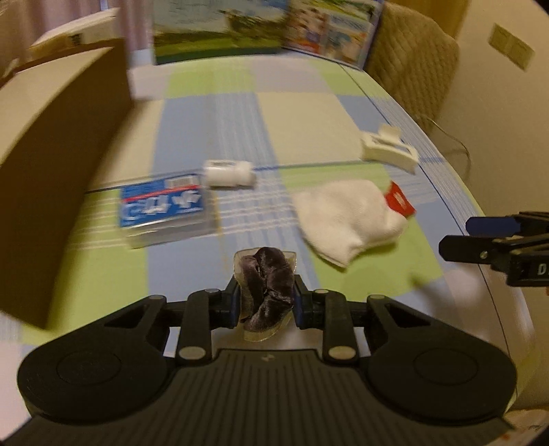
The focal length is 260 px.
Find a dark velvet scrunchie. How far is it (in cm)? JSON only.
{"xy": [265, 286], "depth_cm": 12.9}
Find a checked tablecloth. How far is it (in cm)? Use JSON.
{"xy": [298, 114], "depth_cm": 36.4}
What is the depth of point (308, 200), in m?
0.24
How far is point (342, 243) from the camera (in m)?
0.21
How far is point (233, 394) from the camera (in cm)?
4.6
